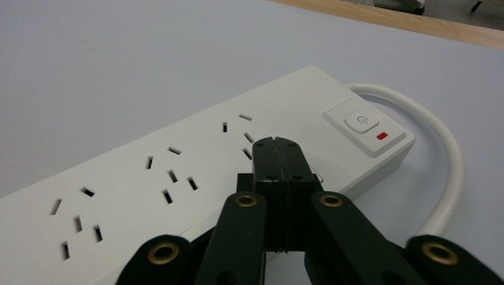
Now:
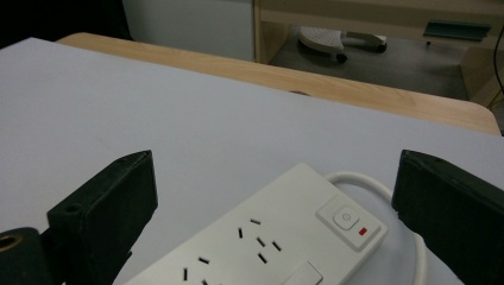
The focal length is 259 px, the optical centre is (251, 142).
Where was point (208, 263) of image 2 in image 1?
[179, 154]
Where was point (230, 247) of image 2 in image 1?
[209, 140]
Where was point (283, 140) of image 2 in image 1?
[293, 54]
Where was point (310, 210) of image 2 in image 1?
[317, 111]
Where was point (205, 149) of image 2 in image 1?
[200, 57]
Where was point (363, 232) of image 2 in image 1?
[382, 136]
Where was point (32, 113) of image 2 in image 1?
[16, 16]
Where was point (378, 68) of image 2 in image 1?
hidden
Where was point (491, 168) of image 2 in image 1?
out of view
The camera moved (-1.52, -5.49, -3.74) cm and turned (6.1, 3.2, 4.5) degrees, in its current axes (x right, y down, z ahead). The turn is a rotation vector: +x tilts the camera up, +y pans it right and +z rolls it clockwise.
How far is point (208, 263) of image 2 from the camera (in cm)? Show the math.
Same point in image 1: (179, 154)
Lens distortion: small
With the camera's turn undone = (179, 154) rotated by (-6.1, -3.2, -4.5) degrees = (164, 189)
Shift in y = 189 - 263 = -74 px
Pixels from centre = 189 - 142 = 47 px
Depth = (focal length * move down - pixels from centre * move ahead) / shift = (259 * (-5.49) - 47 * (-3.74)) / (-74) = (-1421.91 - (-175.78)) / (-74) = -1246.13 / (-74) = 16.8 cm
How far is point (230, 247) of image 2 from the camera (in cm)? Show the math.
Same point in image 1: (209, 140)
Lens distortion: small
With the camera's turn undone = (209, 140) rotated by (-6.1, -3.2, -4.5) degrees = (195, 172)
Shift in y = 172 - 247 = -75 px
Pixels from centre = 172 - 142 = 30 px
Depth = (focal length * move down - pixels from centre * move ahead) / shift = (259 * (-5.49) - 30 * (-3.74)) / (-75) = (-1421.91 - (-112.2)) / (-75) = -1309.71 / (-75) = 17.5 cm
